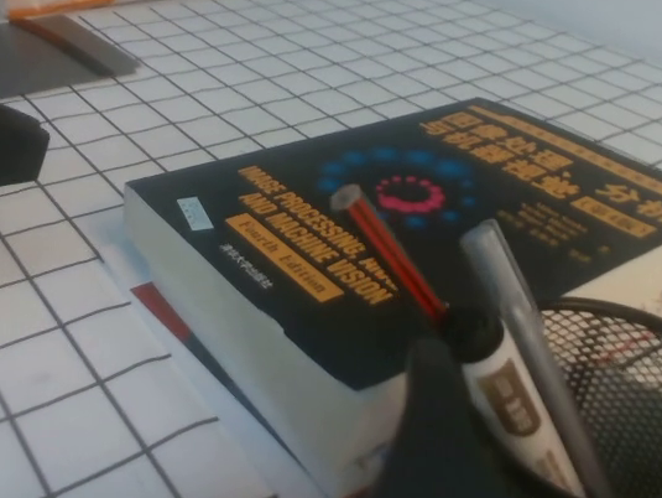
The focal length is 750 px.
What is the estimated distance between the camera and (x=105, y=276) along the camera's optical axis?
0.408 meters

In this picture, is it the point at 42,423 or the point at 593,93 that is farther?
the point at 593,93

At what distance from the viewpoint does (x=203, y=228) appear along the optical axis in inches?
13.68

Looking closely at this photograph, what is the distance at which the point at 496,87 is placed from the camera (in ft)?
2.324

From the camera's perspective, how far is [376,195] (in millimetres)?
388

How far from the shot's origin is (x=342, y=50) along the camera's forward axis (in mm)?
772

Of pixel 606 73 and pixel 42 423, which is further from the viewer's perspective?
pixel 606 73

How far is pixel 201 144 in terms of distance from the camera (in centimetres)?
56.1

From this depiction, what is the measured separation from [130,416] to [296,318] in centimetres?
9.1

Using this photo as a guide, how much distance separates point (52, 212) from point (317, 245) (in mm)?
207

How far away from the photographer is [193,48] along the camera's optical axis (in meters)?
0.746

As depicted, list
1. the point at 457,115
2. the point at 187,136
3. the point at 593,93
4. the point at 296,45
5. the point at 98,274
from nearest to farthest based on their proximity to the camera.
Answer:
the point at 98,274 → the point at 457,115 → the point at 187,136 → the point at 593,93 → the point at 296,45

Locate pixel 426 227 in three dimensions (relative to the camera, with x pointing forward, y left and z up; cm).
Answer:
(36.4, -4.6, 1.1)

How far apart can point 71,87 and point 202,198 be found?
1.084 ft

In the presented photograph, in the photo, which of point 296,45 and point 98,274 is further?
point 296,45

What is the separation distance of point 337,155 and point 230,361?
0.146 metres

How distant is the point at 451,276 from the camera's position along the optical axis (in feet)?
1.078

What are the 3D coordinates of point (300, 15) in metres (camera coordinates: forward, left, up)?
(0.870, 0.036, 0.272)

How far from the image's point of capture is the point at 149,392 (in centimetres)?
33.6

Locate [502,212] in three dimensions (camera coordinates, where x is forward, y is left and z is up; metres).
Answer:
(0.381, -0.087, 0.018)

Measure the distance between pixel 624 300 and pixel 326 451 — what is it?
0.165m

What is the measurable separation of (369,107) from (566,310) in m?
0.420

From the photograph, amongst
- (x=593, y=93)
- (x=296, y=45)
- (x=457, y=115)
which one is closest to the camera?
(x=457, y=115)
